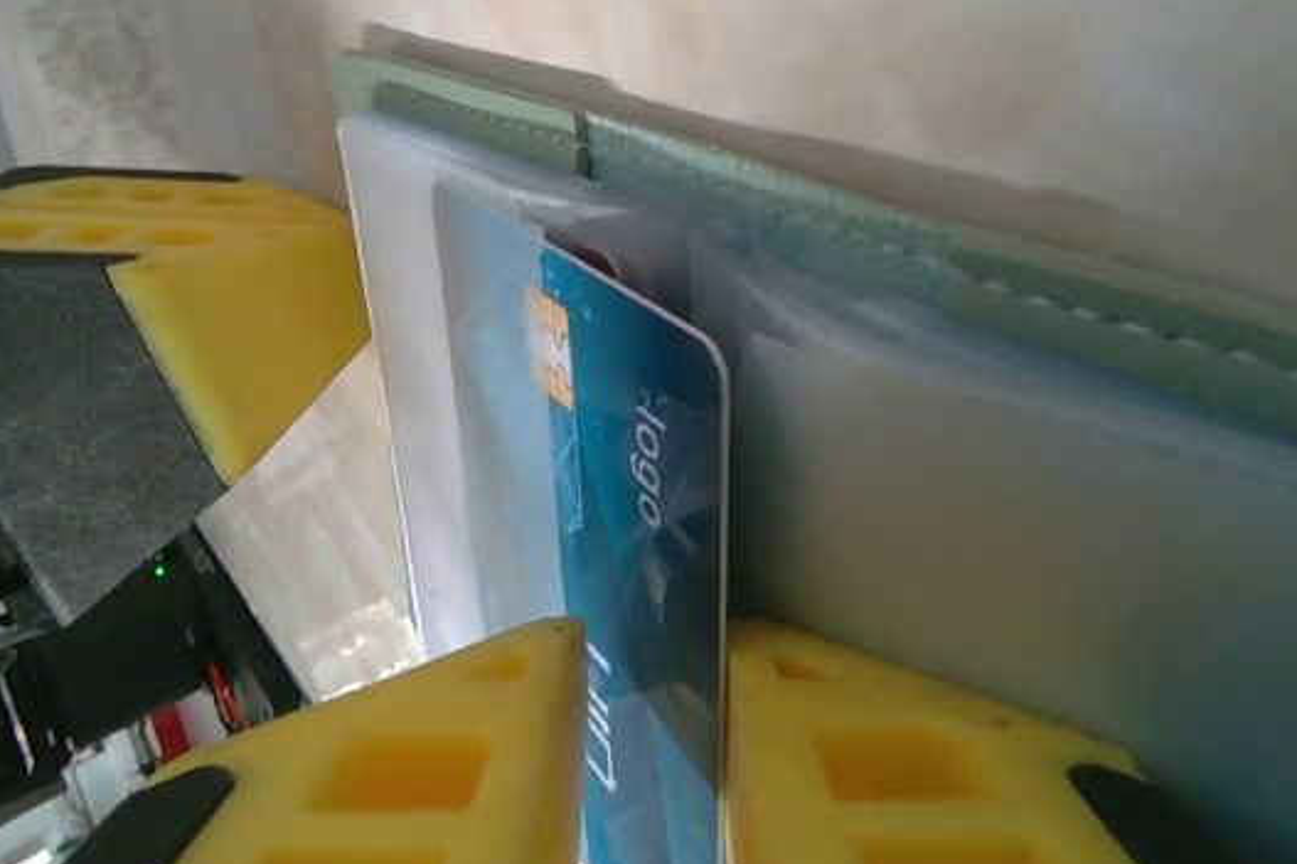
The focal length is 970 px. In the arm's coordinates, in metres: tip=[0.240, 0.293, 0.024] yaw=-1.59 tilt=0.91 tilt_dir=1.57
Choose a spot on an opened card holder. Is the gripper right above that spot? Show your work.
Opened card holder: at (968, 276)
Going straight down, the gripper lands at: (654, 664)
Gap right in the image ≈ 0.017 m
Gap up in the image ≈ 0.043 m
Image right, in the arm's axes = (cos(yaw), sin(yaw)) = (cos(-1.59), sin(-1.59)) = (-0.019, -1.000)
Image up, in the arm's axes = (-sin(yaw), cos(yaw)) = (1.000, -0.019)
Move = gap right · image right + gap up · image up = 0.017 · (-0.019, -1.000) + 0.043 · (1.000, -0.019) = (0.043, -0.018) m
New position = tip + move = (0.240, 0.293) + (0.043, -0.018) = (0.283, 0.275) m
Length of the move = √(0.043² + (-0.018)²) = 0.047 m
Lined up (within 0.02 m)? 0.047 ≥ 0.02, so no
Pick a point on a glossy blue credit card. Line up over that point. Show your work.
Glossy blue credit card: at (628, 486)
Going straight down, the gripper lands at: (654, 664)
Gap right in the image ≈ -0.006 m
Gap up in the image ≈ 0.018 m
Image right, in the arm's axes = (cos(yaw), sin(yaw)) = (cos(-1.59), sin(-1.59)) = (-0.019, -1.000)
Image up, in the arm's axes = (-sin(yaw), cos(yaw)) = (1.000, -0.019)
Move = gap right · image right + gap up · image up = -0.006 · (-0.019, -1.000) + 0.018 · (1.000, -0.019) = (0.018, 0.006) m
New position = tip + move = (0.240, 0.293) + (0.018, 0.006) = (0.258, 0.299) m
Length of the move = √(0.018² + 0.006²) = 0.019 m
Lined up already (within 0.02 m)? 0.019 < 0.02, so yes
